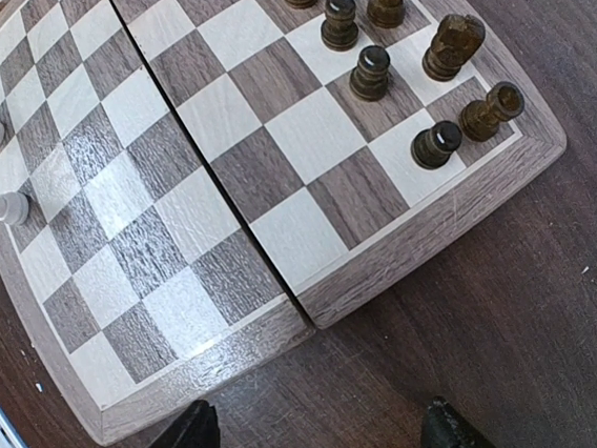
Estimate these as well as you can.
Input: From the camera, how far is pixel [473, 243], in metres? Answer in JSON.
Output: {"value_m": 0.157}
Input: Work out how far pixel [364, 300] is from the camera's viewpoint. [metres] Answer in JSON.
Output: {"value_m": 0.137}
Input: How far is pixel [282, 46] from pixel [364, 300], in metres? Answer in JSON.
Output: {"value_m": 0.112}
